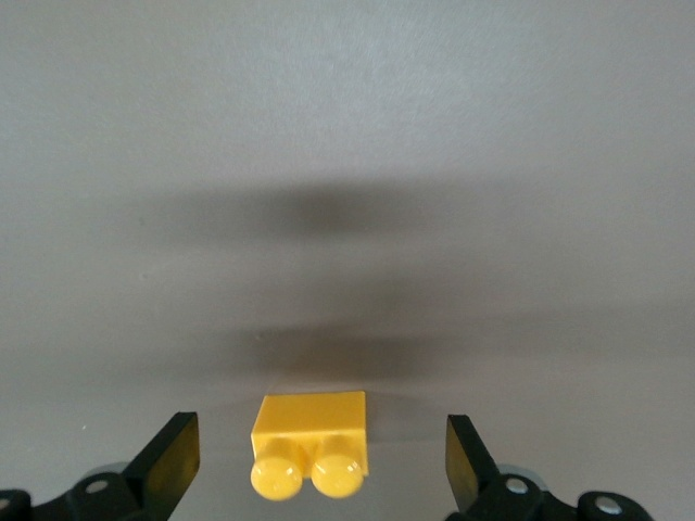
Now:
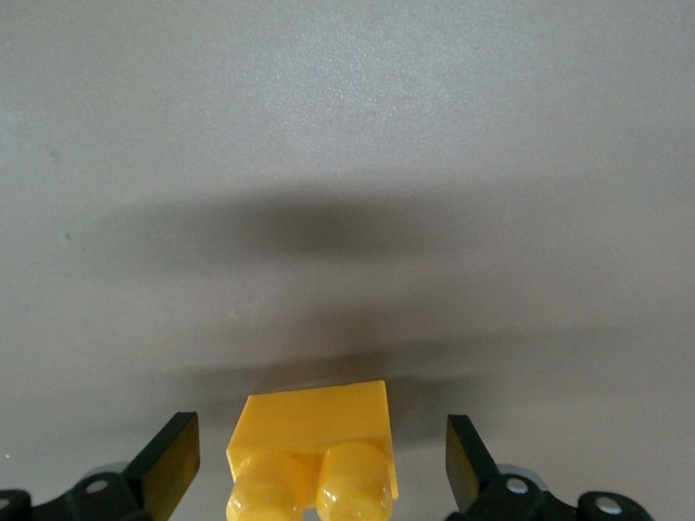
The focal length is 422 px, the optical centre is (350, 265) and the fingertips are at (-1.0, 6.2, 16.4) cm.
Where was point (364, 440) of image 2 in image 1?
[347, 432]
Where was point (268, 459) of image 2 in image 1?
[280, 443]
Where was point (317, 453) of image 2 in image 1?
[314, 439]
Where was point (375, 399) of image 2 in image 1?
[356, 405]
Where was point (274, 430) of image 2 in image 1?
[284, 422]
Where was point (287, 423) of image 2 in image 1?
[293, 418]
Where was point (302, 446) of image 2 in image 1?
[303, 435]
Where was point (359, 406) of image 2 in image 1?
[345, 409]
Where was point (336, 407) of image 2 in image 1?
[328, 409]
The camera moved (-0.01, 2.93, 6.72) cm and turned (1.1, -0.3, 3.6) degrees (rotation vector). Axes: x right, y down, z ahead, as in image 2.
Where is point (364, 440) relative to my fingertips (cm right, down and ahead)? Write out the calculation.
Same point in image 1: (347, 432)
Lens distortion: small
With the camera's turn undone = (347, 432) rotated by (-1.1, 0.3, -3.6) degrees = (360, 441)
Disparity in x = 360 - 364 = -4 px, too small to triangulate
Depth by eye ≈ 15.8 cm
Right of the camera = (x - centre x) × depth / focal length = (364 - 350) × 15.8 / 422 = 0.5 cm
Down from the camera = (y - centre y) × depth / focal length = (440 - 265) × 15.8 / 422 = 6.6 cm
From the fingertips = (right, down, depth) - fingertips = (0.5, 6.6, 15.8) - (-1.0, 6.2, 16.4) = (1.5, 0.4, -0.6) cm
Between the fingers? yes
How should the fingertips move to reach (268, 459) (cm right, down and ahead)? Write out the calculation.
Same point in image 1: (280, 443)
Lens distortion: small
With the camera's turn undone = (280, 443) rotated by (-1.1, 0.3, -3.6) degrees = (293, 456)
Disparity in x = 293 - 268 = 25 px
Pixels from centre = 293 - 350 = -57 px
Depth = (focal length × move right - pixels from centre × move ahead) / disparity = (422 × (-0.01) - (-57) × 6.72) / 25 = (-4.22 - (-383.04)) / 25 = 378.82 / 25 = 15.2 cm
Right of the camera = (x - centre x) × depth / focal length = (268 - 350) × 15.2 / 422 = -3.0 cm
Down from the camera = (y - centre y) × depth / focal length = (459 - 265) × 15.2 / 422 = 7.0 cm
From the fingertips = (right, down, depth) - fingertips = (-3.0, 7.0, 15.2) - (-1.0, 6.2, 16.4) = (-2.0, 0.8, -1.2) cm
Between the fingers? yes
